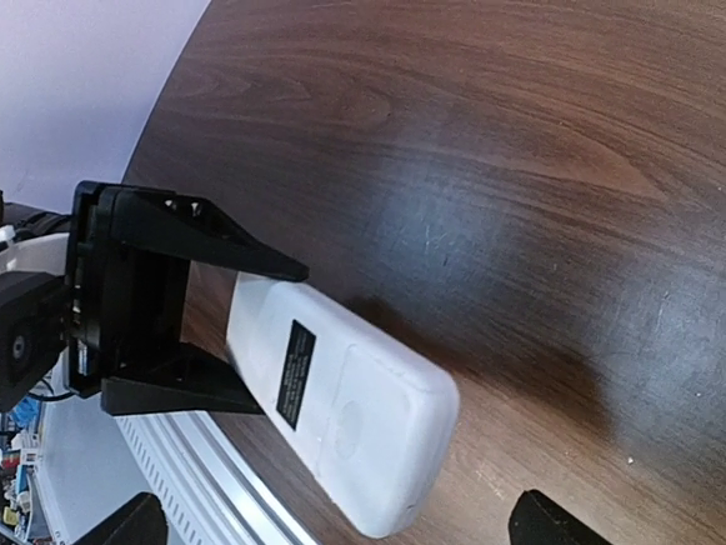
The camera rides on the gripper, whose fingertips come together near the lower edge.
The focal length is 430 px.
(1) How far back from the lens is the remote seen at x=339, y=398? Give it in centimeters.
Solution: 12.2
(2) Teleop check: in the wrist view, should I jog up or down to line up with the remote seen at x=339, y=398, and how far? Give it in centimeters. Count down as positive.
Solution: -1.1
